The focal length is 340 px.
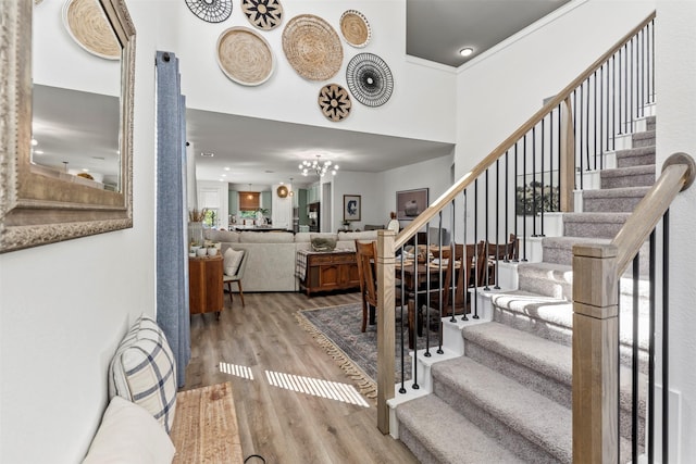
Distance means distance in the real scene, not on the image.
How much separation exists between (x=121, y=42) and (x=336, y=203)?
7.33 m

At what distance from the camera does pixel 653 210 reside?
40.3 inches

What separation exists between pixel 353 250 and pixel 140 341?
4.44 m

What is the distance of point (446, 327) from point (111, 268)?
1927 mm

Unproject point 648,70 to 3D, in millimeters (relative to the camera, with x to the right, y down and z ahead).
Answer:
(3038, -1637, 3396)

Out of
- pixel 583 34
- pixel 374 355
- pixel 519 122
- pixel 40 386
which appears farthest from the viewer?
pixel 519 122

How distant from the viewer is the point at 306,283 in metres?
5.31

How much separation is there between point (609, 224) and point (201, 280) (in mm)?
3825

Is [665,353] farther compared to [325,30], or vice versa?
[325,30]

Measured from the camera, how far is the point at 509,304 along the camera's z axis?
2115 mm

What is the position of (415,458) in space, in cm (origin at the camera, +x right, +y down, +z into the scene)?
(36, 121, 179)

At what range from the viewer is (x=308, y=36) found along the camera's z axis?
4.23 metres

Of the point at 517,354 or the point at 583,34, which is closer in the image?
the point at 517,354

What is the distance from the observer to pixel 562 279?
2113 millimetres

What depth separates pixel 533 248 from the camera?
2.59 m

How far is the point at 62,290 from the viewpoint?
2.66 ft

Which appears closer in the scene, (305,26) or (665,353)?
(665,353)

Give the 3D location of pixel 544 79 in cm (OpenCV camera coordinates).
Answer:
(254, -197, 434)

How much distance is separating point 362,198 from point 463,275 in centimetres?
629

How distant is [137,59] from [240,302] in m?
3.87

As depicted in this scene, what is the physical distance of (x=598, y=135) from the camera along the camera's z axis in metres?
3.80

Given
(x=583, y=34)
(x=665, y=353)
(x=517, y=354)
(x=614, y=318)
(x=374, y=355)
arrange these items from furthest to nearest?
1. (x=583, y=34)
2. (x=374, y=355)
3. (x=517, y=354)
4. (x=665, y=353)
5. (x=614, y=318)

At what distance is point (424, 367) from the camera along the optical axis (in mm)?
2104
